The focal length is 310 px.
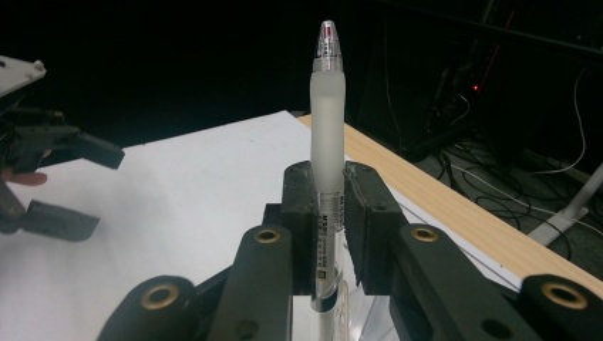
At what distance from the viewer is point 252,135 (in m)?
0.483

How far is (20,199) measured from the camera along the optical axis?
0.335 m

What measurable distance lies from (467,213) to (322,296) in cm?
38.0

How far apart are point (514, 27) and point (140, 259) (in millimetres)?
2023

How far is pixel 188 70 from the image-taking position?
105.7 centimetres

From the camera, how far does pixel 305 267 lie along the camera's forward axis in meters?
0.077

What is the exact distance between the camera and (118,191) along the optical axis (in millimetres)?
359

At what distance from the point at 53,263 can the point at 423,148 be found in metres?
1.584

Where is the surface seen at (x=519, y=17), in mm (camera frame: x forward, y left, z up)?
(1584, -1130, 787)

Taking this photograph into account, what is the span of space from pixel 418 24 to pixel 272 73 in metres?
0.647

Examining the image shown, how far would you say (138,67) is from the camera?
0.929 metres

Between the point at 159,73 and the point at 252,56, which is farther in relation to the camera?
the point at 252,56

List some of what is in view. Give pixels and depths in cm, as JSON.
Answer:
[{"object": "pen", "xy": [327, 121], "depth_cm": 8.3}]

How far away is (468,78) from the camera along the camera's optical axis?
173.6 centimetres

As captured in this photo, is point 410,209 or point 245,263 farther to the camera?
point 410,209

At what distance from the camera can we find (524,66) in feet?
4.965

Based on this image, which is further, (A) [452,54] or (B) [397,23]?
(A) [452,54]

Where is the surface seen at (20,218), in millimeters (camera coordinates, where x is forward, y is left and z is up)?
(205, 187, -32)
